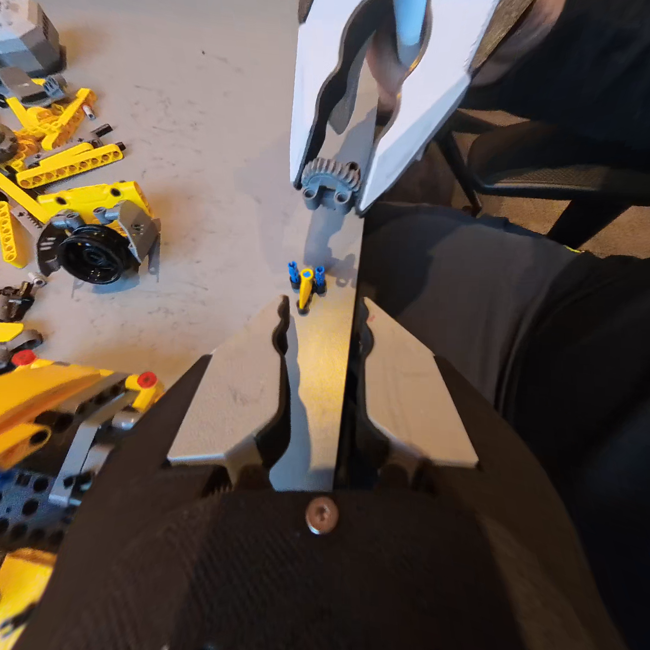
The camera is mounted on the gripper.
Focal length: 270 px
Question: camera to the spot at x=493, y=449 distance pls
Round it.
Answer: 6 centimetres.

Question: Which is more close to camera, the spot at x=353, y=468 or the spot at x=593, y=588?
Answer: The spot at x=593, y=588.

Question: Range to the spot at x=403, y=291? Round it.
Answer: 27 centimetres.

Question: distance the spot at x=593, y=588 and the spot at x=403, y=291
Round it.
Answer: 24 centimetres.

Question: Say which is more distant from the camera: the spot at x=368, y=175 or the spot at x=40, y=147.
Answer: The spot at x=40, y=147.

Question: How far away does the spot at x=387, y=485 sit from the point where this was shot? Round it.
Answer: 6 centimetres.

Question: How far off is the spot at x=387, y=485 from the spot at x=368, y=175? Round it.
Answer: 12 centimetres.

